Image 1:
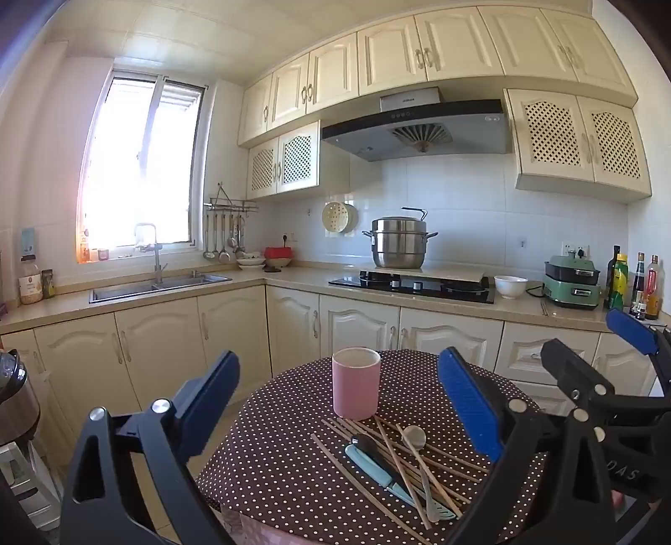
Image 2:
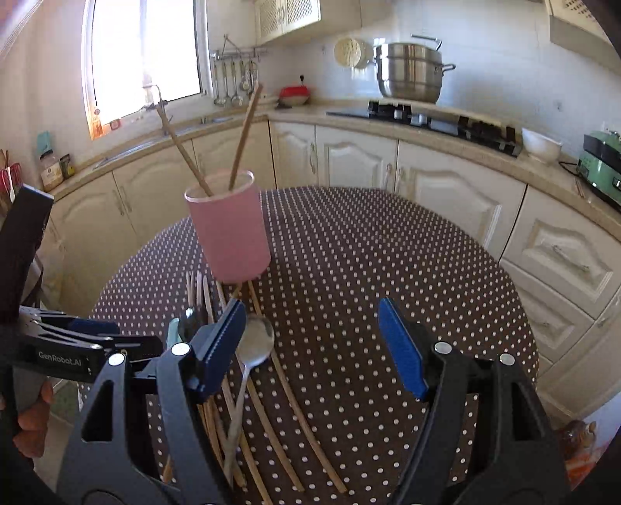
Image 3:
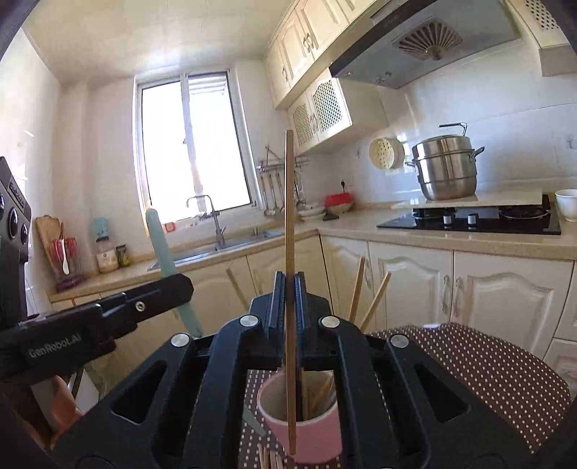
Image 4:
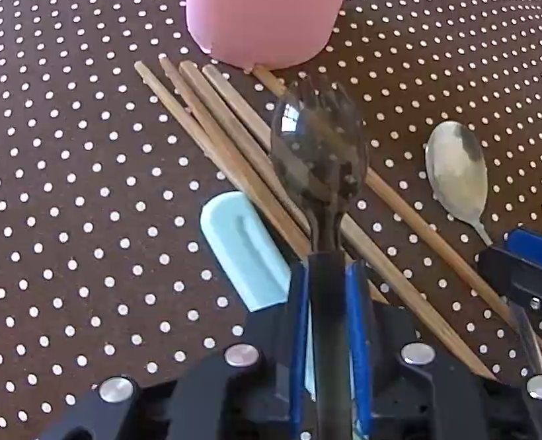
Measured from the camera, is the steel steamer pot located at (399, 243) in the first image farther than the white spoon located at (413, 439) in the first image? yes
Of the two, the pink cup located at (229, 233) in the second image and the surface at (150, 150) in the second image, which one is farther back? the surface at (150, 150) in the second image
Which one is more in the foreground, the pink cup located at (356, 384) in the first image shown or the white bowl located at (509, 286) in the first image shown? the pink cup
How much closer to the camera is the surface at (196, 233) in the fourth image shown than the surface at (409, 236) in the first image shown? 39.5 inches
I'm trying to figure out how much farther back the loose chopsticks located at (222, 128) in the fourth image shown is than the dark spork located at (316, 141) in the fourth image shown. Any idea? 2.0 inches
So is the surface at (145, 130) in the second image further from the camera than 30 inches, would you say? yes
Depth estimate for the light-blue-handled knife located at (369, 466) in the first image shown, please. 11.0 inches
